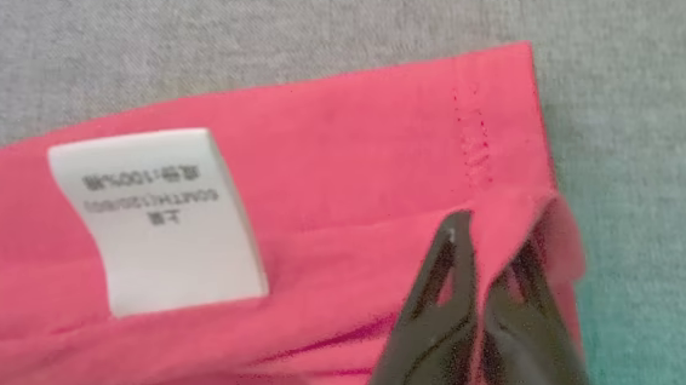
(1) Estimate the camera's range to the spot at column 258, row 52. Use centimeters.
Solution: 18.4 cm
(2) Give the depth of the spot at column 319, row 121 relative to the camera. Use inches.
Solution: 6.0 in
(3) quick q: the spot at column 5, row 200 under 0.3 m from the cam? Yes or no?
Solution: yes
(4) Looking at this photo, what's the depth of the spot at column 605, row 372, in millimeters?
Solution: 130 mm
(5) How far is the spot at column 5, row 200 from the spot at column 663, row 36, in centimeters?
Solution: 16.9 cm
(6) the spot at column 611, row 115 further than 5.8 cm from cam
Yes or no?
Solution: yes
